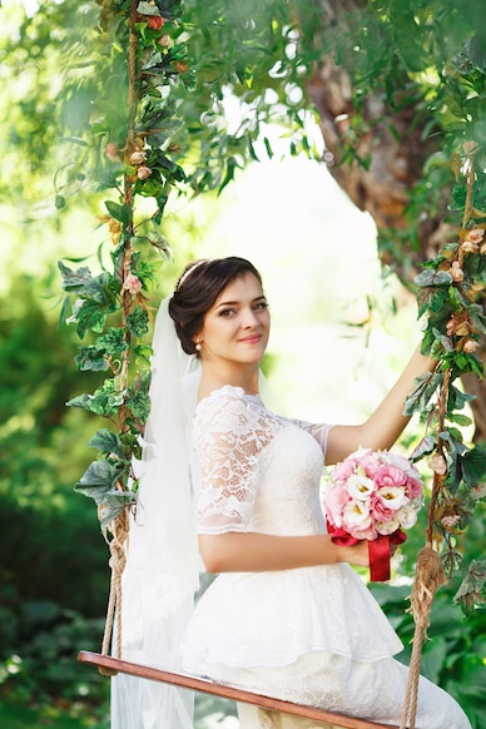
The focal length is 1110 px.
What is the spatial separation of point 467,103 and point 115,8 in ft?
3.31

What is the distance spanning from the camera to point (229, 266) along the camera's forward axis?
3.16m

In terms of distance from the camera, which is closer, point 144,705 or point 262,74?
point 144,705

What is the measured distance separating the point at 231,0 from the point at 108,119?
89cm

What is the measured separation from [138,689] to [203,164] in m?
1.94

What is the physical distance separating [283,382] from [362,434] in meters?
6.63

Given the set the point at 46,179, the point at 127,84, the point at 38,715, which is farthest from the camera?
the point at 38,715

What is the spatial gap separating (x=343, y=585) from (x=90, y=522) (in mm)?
5469

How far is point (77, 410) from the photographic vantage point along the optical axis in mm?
9081

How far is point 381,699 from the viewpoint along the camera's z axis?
2845mm

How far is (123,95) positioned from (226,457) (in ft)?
3.31

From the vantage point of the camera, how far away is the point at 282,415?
3369 mm

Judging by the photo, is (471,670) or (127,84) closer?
(127,84)

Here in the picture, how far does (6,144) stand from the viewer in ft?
18.3

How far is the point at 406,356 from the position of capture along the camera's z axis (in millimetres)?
6256

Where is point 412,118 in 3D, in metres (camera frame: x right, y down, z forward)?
(0.73, -1.06, 4.76)

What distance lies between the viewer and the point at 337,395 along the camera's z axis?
10.8 m

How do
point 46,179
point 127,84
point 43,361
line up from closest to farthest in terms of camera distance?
1. point 127,84
2. point 46,179
3. point 43,361

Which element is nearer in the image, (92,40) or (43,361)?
(92,40)

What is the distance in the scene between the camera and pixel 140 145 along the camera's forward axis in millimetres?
2939

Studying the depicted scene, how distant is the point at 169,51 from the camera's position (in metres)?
2.97

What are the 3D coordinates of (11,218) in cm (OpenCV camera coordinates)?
(-188, -118, 899)

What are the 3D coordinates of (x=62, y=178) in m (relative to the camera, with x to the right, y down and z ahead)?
(-0.92, -0.95, 5.65)
